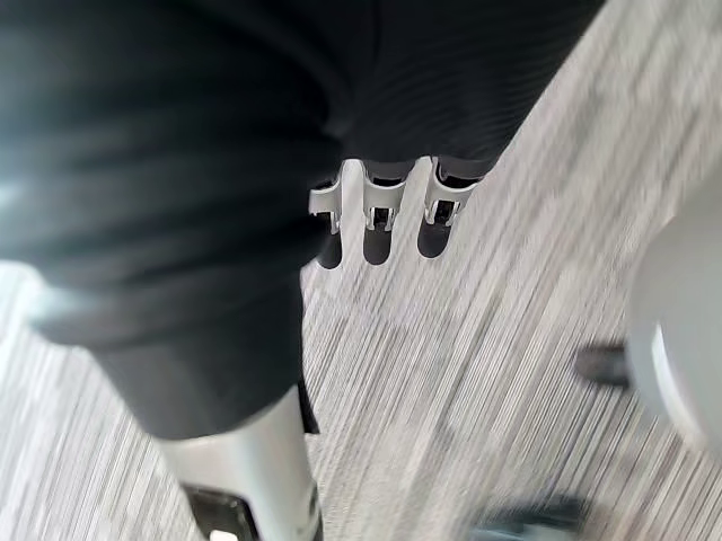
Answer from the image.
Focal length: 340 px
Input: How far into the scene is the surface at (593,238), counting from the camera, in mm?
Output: 489 mm
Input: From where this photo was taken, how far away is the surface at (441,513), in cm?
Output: 54.1 cm
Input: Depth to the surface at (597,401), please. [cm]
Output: 47.6 cm
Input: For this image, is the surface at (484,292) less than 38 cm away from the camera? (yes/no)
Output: No
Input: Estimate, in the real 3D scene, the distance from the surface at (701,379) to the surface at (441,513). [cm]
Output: 49.9 cm
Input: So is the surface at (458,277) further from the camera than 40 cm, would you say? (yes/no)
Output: Yes
